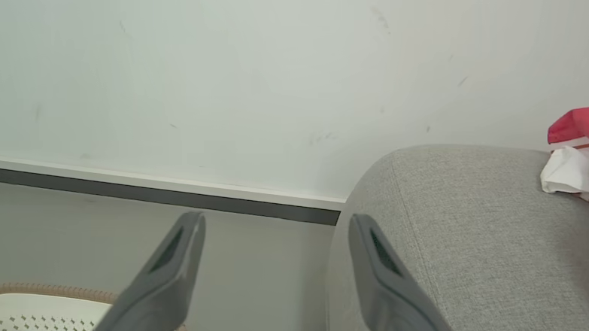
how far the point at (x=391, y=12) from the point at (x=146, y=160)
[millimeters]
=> Roughly 546 millimeters in a straight line.
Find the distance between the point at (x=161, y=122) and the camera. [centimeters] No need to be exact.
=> The camera is 72 centimeters from the point at (x=161, y=122).
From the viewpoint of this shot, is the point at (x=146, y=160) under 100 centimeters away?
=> Yes.
